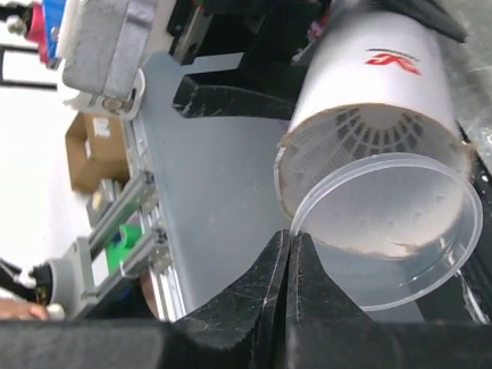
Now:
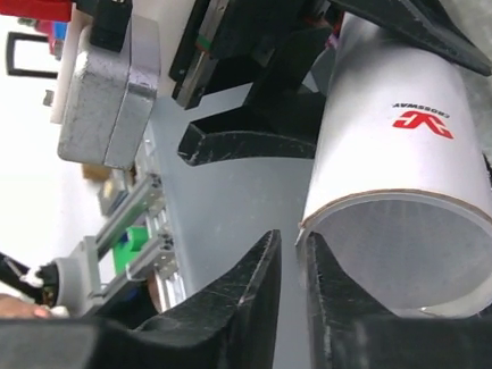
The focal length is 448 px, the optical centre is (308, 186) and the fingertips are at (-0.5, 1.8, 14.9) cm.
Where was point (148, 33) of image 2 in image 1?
out of view
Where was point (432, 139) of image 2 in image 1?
[401, 73]
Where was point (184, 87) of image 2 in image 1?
[180, 44]
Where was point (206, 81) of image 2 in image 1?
[200, 39]
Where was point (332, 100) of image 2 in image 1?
[315, 55]
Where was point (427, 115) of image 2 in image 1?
[398, 57]
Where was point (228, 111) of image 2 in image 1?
[221, 71]
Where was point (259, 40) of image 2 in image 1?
[250, 1]
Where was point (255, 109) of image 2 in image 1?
[245, 73]
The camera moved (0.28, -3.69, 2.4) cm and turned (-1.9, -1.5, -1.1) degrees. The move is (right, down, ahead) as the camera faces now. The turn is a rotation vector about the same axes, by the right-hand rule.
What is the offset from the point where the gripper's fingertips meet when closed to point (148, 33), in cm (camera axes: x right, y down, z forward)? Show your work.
In image 1: out of view, so can't triangulate
Estimated depth ≈ 14.5 cm
Right of the camera = (x - centre x) * depth / focal length = (148 - 308) * 14.5 / 448 = -5.2 cm
Down from the camera = (y - centre y) * depth / focal length = (33 - 186) * 14.5 / 448 = -5.0 cm
Offset = (right, down, depth) - fingertips = (-5.2, -5.0, 14.5) - (-0.5, 1.8, 14.9) = (-4.7, -6.8, -0.4) cm
Is that point where the fingertips would close? no
